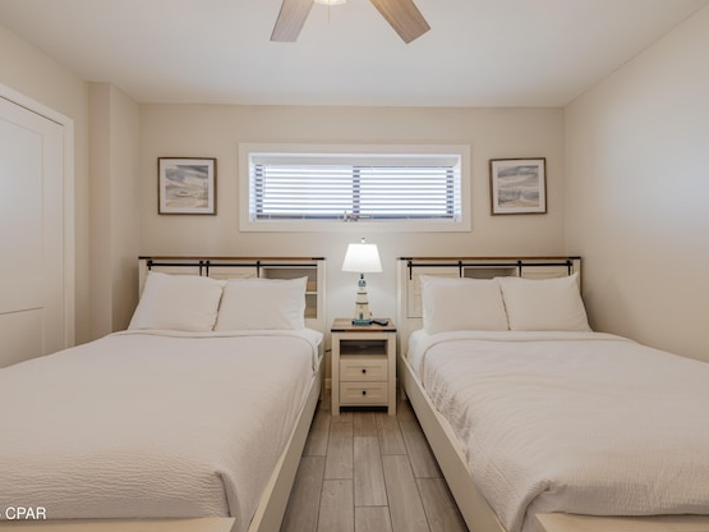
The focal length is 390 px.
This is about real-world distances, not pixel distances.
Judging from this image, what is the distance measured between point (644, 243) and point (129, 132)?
156 inches

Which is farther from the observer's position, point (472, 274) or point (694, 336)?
point (472, 274)

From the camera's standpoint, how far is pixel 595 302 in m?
3.09

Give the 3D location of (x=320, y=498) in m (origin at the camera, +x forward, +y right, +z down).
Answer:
(1.89, -0.16, 1.11)

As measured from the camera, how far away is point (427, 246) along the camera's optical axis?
3.44 meters

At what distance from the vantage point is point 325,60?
8.70 feet

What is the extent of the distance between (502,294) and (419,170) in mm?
1363

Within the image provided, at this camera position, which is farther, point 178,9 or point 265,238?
point 265,238

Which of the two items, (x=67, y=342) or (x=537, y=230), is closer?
(x=67, y=342)

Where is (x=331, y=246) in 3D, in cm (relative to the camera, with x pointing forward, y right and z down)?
(343, -20, -17)

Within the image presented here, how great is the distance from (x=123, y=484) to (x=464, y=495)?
1.18 m

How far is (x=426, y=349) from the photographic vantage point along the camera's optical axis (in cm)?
250

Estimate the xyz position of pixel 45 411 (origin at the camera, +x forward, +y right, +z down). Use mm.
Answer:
(1265, -978, 459)

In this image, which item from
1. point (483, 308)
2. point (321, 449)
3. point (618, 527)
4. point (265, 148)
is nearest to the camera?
point (618, 527)

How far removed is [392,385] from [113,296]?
226cm

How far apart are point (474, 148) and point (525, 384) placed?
2425 millimetres

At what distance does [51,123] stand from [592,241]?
4.04 m

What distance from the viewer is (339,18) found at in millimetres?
2209

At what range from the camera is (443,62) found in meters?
2.66

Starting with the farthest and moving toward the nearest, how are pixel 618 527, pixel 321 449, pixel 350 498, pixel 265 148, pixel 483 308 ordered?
pixel 265 148, pixel 483 308, pixel 321 449, pixel 350 498, pixel 618 527

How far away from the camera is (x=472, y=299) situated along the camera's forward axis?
283 cm

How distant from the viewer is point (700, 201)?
2.13 metres

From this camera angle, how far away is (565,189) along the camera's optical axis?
3455 millimetres
